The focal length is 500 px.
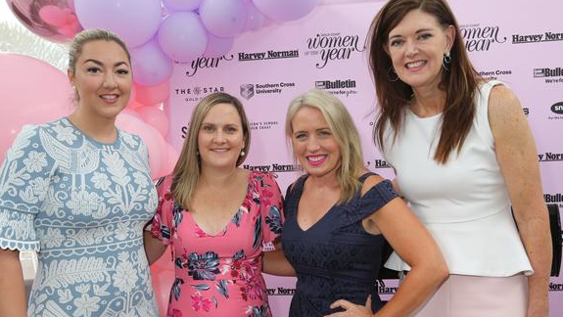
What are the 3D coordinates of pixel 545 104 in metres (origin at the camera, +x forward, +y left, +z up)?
(2.83, -1.48, 0.30)

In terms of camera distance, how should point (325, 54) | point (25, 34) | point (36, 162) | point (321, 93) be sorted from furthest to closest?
point (25, 34) > point (325, 54) > point (321, 93) > point (36, 162)

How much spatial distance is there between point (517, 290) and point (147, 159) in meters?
1.26

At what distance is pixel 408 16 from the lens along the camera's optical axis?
5.07 ft

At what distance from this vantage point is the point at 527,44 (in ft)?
9.19

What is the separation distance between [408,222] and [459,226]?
0.18 m

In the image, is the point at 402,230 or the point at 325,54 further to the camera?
the point at 325,54

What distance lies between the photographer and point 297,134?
1.70 m

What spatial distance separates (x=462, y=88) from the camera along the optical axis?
1.53 metres

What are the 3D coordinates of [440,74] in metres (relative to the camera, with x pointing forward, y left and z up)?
(1.60, -0.50, 0.27)

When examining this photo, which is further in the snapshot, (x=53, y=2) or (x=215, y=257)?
(x=53, y=2)

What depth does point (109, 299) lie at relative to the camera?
1.48 metres

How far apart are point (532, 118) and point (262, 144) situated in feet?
5.07

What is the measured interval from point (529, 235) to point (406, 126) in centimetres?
49

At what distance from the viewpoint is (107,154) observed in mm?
1517

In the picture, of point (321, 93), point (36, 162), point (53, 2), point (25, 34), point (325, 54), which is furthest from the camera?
point (25, 34)

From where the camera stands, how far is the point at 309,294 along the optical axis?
1.64 metres

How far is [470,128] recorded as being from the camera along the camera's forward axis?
4.93 feet

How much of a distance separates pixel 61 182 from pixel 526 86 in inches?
98.3

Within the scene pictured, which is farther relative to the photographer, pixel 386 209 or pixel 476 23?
pixel 476 23

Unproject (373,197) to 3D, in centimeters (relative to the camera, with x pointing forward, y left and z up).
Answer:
(154, -28, -12)

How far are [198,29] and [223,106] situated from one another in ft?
2.89

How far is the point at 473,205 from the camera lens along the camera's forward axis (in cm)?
153
